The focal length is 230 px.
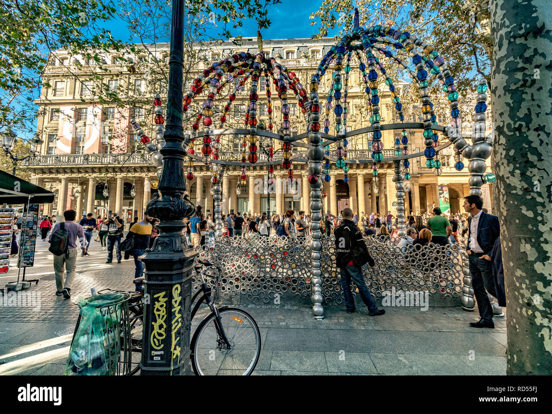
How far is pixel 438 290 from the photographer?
489 cm

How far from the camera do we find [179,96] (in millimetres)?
2400

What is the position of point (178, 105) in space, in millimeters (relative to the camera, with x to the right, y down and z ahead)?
(-1006, -1053, 2390)

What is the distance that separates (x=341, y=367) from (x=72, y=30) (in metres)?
9.04

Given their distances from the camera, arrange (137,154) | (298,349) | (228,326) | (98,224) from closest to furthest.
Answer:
(228,326)
(298,349)
(98,224)
(137,154)

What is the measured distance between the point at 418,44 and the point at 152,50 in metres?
28.6

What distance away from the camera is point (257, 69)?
5.35m

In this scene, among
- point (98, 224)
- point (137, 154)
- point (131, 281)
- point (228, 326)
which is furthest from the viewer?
point (137, 154)

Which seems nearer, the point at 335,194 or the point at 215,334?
the point at 215,334

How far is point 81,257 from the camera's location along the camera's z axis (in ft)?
38.8

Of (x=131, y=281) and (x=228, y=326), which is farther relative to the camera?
(x=131, y=281)

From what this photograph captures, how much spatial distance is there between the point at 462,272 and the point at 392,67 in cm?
948

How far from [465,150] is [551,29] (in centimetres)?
319

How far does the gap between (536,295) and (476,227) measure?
2845mm

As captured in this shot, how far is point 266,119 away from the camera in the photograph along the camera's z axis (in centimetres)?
2065

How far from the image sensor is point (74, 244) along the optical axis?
5950 mm

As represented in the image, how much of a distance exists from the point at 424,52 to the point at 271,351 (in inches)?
234

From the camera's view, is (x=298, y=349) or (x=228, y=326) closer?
(x=228, y=326)

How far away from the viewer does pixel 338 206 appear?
3294cm

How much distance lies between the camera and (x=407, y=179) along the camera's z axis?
7.31m

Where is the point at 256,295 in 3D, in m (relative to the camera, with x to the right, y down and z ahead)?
(-0.42, 1.98, 5.16)

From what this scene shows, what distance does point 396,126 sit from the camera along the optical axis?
4.64 metres

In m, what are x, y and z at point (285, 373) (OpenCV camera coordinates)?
(0.10, 1.89, 2.62)
